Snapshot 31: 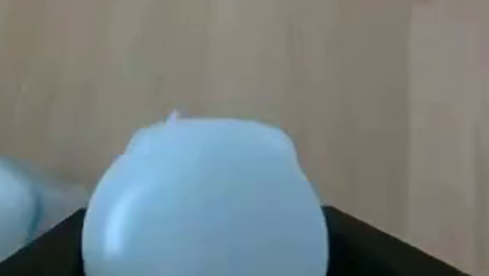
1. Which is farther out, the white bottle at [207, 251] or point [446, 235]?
point [446, 235]
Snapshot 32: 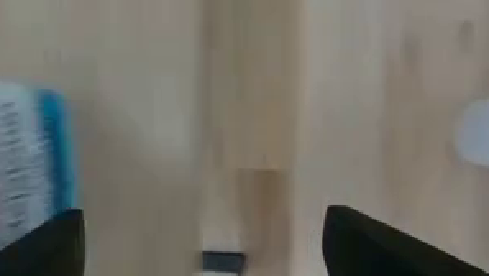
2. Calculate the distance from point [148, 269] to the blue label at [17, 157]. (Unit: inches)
~2.3 inches
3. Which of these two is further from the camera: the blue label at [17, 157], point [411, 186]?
point [411, 186]
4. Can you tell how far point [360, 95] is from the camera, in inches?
~11.4 inches
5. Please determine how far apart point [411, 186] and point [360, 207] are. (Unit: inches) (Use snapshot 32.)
~1.1 inches
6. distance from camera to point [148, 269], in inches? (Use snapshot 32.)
~5.9 inches
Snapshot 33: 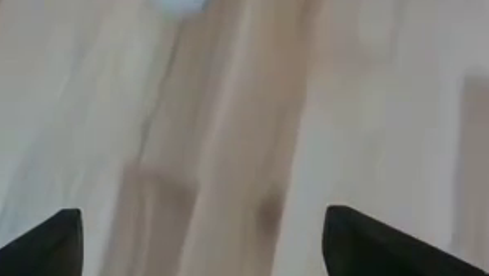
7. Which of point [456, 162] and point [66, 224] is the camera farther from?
point [456, 162]
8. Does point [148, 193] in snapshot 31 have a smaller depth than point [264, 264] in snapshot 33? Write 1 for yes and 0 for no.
1
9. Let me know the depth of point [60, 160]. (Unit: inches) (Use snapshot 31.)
~6.7 inches
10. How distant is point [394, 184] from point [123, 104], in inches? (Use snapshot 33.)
~5.8 inches
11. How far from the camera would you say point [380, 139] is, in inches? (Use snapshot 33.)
~11.9 inches
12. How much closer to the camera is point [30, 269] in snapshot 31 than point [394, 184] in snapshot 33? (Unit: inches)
8.8 inches
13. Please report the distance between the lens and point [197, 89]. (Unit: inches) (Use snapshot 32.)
~5.9 inches
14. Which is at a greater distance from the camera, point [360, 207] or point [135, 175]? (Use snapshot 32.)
point [360, 207]
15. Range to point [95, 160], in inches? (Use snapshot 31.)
~6.7 inches
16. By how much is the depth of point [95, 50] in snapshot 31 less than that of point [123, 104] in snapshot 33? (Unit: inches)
3.7 inches
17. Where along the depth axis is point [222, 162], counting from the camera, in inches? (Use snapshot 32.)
~11.7 inches
